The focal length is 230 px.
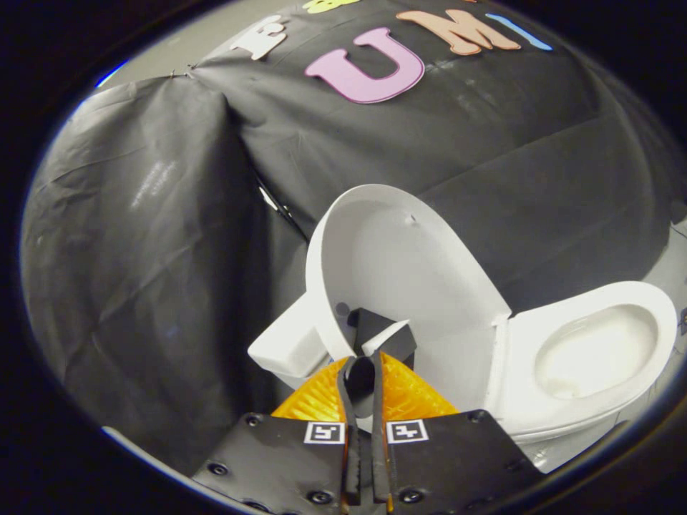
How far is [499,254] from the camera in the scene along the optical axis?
1.830 ft

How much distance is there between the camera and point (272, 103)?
54.9 centimetres

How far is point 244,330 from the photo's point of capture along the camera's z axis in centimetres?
44.5

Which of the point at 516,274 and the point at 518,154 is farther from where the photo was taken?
the point at 516,274

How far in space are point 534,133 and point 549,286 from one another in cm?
54.8

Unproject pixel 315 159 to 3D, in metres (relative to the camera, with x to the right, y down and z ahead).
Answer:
(-0.085, -0.314, 0.600)

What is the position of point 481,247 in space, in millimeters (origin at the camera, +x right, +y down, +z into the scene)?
(378, -34, 569)

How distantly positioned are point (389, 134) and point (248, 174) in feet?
1.356

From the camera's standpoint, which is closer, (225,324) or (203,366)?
(203,366)

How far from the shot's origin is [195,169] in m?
0.438

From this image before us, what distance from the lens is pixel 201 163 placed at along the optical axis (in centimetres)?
45.1

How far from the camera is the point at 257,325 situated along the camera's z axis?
0.487 m

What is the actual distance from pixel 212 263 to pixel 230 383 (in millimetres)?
273

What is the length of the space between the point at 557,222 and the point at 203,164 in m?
0.962

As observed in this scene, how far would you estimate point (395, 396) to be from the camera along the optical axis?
8.9cm

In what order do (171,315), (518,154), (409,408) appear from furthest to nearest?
1. (518,154)
2. (171,315)
3. (409,408)

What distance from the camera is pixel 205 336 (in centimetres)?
35.7
